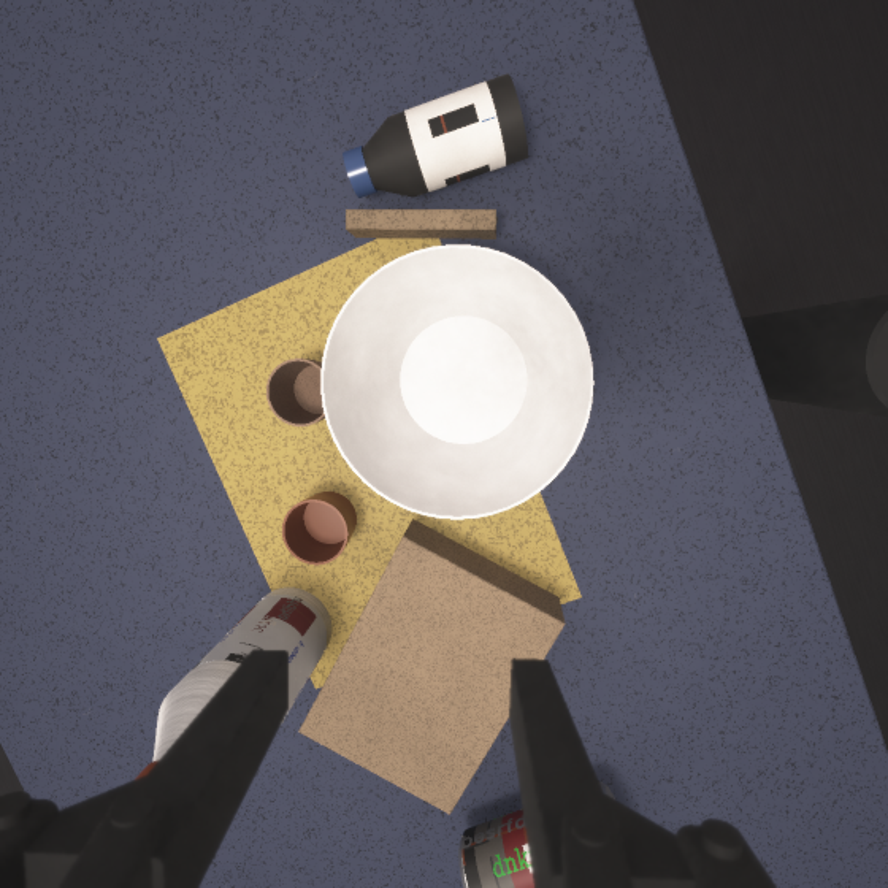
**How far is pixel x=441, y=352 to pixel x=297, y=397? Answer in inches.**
approximately 5 inches

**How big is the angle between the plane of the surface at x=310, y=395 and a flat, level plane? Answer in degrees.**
approximately 0 deg

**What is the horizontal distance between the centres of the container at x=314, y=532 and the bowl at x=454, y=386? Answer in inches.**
approximately 6 inches

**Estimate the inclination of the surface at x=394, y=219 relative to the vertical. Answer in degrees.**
approximately 89 deg

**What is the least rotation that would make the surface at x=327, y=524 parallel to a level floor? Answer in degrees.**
approximately 0 deg

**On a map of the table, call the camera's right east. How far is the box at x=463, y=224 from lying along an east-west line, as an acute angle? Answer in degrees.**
approximately 1 deg

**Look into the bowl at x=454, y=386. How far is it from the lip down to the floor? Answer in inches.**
approximately 3 inches

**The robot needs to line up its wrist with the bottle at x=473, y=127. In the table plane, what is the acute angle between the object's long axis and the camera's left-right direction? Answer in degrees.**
approximately 17 deg

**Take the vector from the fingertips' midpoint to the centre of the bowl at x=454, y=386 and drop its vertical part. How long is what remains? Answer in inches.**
approximately 2 inches

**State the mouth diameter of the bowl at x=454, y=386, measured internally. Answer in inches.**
approximately 6 inches

